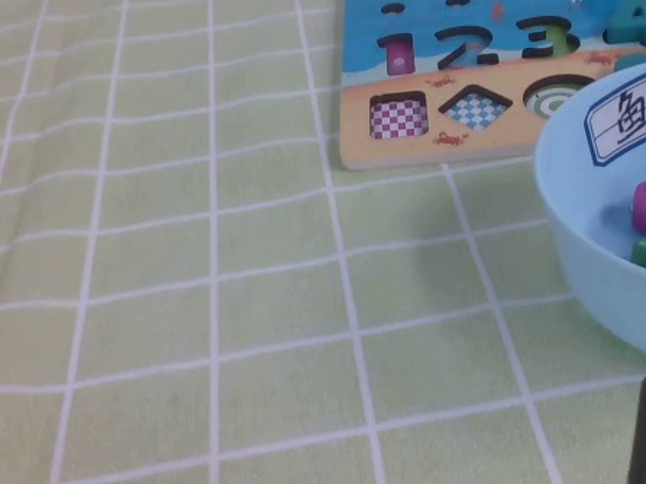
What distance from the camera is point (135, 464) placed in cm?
25.9

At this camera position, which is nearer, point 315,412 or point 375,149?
point 315,412

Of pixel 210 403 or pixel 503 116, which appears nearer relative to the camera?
pixel 210 403

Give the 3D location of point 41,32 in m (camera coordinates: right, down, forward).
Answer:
(-0.151, -0.113, 0.487)

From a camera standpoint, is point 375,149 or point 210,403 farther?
point 375,149

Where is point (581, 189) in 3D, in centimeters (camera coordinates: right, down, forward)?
(8.7, -1.8, 29.2)

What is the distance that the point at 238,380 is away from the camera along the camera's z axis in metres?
0.278

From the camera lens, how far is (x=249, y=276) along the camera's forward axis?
0.314 meters

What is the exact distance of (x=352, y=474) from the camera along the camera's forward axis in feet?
0.807

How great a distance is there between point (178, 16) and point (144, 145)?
0.121m

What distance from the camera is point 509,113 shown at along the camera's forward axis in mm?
353

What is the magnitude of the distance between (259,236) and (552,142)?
114 millimetres

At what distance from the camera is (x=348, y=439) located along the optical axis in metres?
0.255

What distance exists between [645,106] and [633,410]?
107 millimetres

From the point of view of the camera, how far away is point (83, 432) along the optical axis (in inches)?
10.64

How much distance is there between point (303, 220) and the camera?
1.095 feet

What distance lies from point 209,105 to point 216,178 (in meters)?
0.058

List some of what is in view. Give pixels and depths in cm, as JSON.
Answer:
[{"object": "blue bowl", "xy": [609, 284], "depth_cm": 24.4}]
